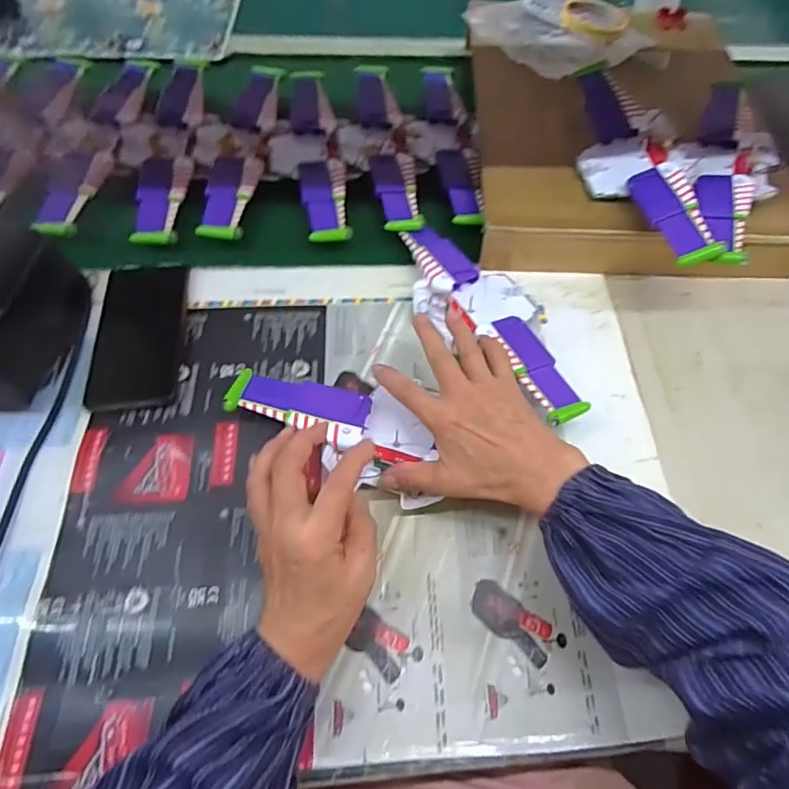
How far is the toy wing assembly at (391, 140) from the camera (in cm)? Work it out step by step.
Edges: (366, 68), (408, 231)
True size parallel to the image plane: about 20.3 cm
Size in pixels = sqrt((408 - 366)^2 + (231 - 68)^2) = 168 px
Focal length: about 520 px
Depth = focal length * true size / size in pixels = 520 * 20.3 / 168 = 62.8 cm
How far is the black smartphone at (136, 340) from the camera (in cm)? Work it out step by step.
Edges: (154, 268), (127, 410)
True size parallel to the image plane: about 13.6 cm
Size in pixels = sqrt((154 - 127)^2 + (410 - 268)^2) = 145 px
Depth = focal length * true size / size in pixels = 520 * 13.6 / 145 = 48.8 cm
